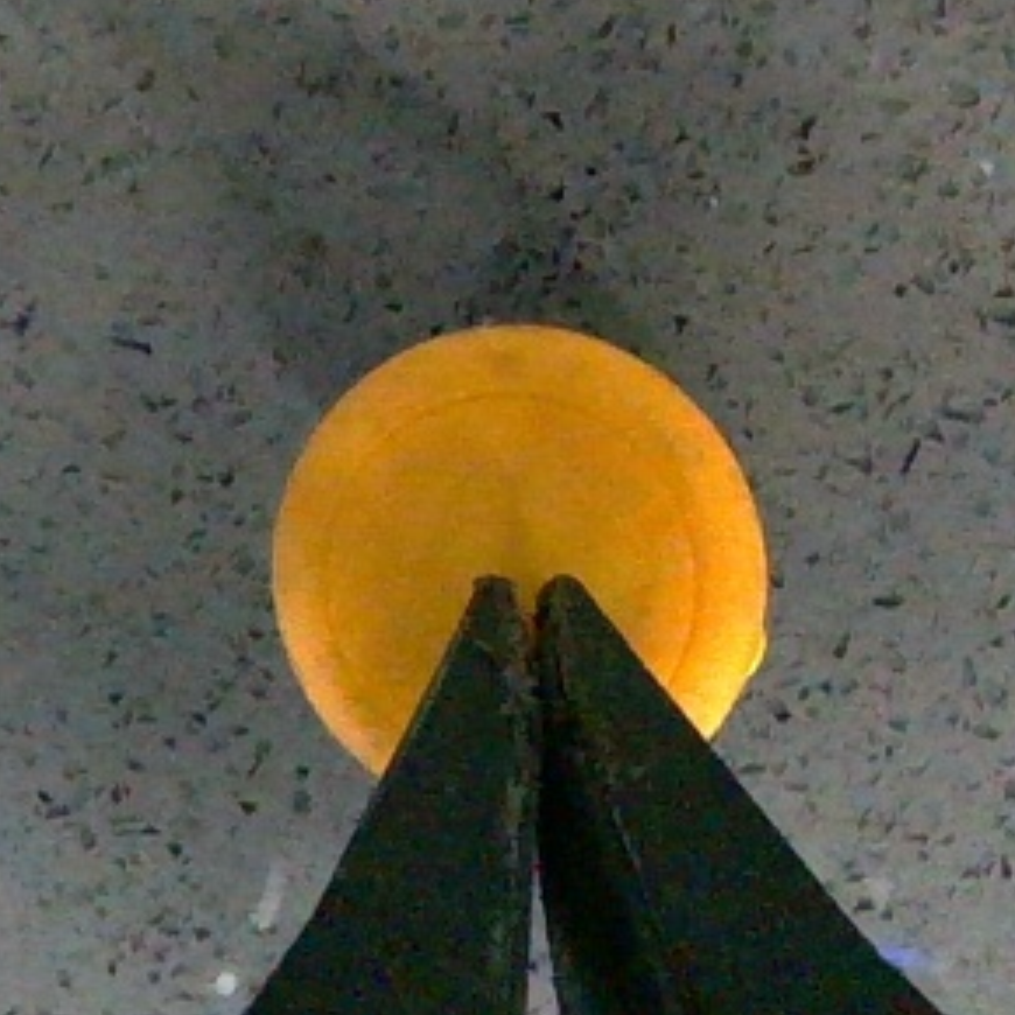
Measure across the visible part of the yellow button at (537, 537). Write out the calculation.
True size ≈ 3.7 cm
Edge pixels: (275, 566), (758, 514)
Size in pixels = sqrt((758 - 275)^2 + (566 - 514)^2) = 486 px
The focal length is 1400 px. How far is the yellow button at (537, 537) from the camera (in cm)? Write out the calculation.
Distance from the camera = focal length * true size / size in pixels = 1400 * 3.7 / 486 = 10.7 cm
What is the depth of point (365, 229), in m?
0.180
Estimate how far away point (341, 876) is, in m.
0.070
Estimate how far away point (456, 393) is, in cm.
10.5
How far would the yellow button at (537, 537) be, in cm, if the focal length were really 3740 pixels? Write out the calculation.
Distance from the camera = focal length * true size / size in pixels = 3740 * 3.7 / 486 = 28.5 cm
